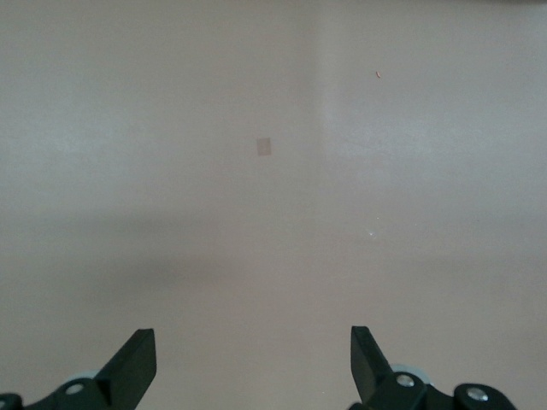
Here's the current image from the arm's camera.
pixel (x=78, y=250) camera range (millimetres) = 587
depth at pixel (x=237, y=60) (millimetres) = 554
pixel (x=185, y=187) → pixel (x=430, y=319) length (millimetres) = 511
Euclidean pixel (x=16, y=98)–pixel (x=78, y=250) (millimetres) = 275
sensor-to-pixel (x=430, y=319) distance (millimetres) = 617
estimated 3D distance, pixel (x=237, y=60) to pixel (x=182, y=284) (millimetres) = 402
distance camera to pixel (x=185, y=187) (millimetres) = 578
